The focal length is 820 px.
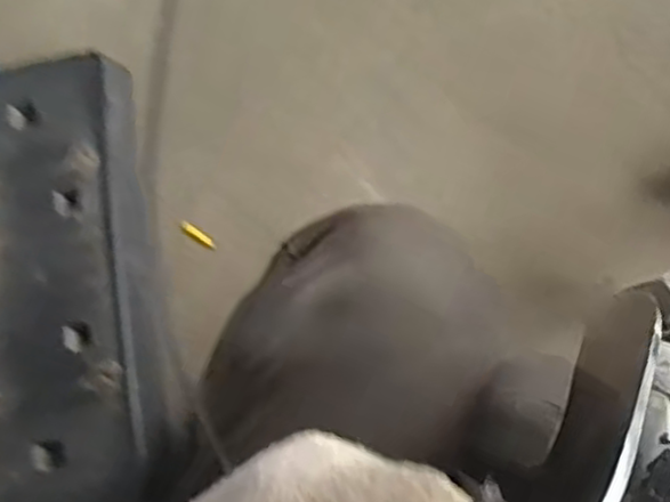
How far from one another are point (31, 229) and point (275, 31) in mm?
310

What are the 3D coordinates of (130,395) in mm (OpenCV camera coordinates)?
(-190, 140, 803)

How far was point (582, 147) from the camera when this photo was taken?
89.9 cm

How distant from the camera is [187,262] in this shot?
2.820ft

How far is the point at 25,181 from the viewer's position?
35.15 inches

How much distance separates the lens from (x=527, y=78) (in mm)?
886

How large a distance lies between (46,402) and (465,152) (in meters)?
0.49

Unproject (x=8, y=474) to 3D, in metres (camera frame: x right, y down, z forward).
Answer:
(-0.306, 0.216, 0.814)

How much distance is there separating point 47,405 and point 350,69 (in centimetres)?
44.1

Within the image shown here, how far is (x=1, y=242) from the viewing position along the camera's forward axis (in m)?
0.88

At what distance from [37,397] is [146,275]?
15.1 centimetres

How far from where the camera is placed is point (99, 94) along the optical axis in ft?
2.92

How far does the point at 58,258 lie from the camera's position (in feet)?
2.77

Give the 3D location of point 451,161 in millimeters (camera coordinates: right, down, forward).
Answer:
(132, -98, 912)

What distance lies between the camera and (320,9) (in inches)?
33.09

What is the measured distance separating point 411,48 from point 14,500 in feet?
1.93

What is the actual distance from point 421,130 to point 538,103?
13.2 cm

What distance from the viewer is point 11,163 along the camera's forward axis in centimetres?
90.5
